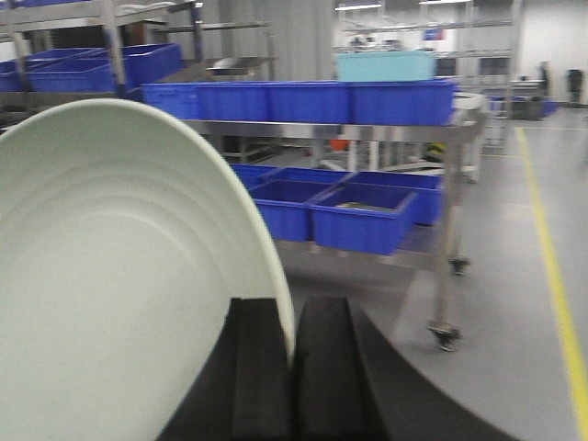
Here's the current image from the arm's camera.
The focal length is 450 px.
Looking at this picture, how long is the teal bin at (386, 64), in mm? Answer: Around 330 mm
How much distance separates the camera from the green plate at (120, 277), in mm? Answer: Around 153 mm
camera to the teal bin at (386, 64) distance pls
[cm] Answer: Around 149.9 cm
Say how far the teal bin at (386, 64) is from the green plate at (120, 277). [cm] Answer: Around 147.7 cm
